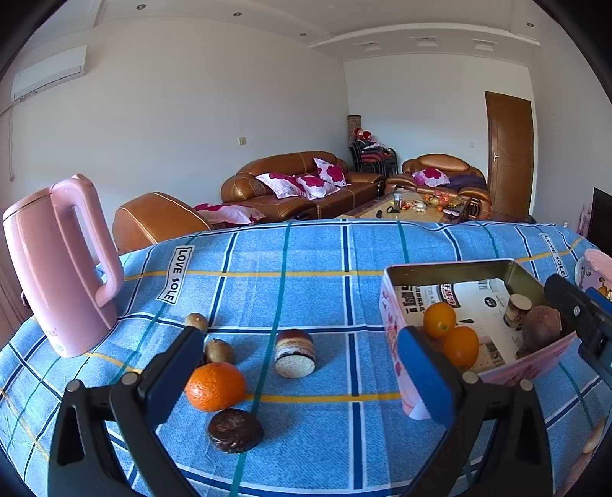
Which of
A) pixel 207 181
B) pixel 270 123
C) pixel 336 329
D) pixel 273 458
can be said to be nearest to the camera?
pixel 273 458

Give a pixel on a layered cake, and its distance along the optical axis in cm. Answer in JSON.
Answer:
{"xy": [295, 354], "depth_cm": 16.9}

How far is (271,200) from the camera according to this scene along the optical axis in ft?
6.76

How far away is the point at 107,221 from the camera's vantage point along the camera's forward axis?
151.9cm

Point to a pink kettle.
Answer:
[57, 264]

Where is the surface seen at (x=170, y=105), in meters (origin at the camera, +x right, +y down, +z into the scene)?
(-1.248, -1.514, 1.637)

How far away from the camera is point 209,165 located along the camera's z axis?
2.19 metres

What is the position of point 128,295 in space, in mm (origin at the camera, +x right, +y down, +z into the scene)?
(-268, 53, 294)

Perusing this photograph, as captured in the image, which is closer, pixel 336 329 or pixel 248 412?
pixel 248 412

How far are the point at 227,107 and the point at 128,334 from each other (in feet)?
8.79

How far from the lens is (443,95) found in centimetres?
261.4

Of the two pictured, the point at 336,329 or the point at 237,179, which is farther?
the point at 237,179

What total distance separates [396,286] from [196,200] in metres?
2.35

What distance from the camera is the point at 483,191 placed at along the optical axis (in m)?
2.26

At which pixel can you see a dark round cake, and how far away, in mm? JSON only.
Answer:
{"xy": [235, 429], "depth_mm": 119}

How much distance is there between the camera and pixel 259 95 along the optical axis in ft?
7.73

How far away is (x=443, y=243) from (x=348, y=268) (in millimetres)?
140

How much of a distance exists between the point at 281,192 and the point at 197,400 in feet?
6.95

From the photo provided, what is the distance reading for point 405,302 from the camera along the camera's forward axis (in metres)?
0.24

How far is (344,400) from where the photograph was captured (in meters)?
0.15

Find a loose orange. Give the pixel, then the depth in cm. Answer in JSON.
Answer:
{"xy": [215, 386], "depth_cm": 13.9}
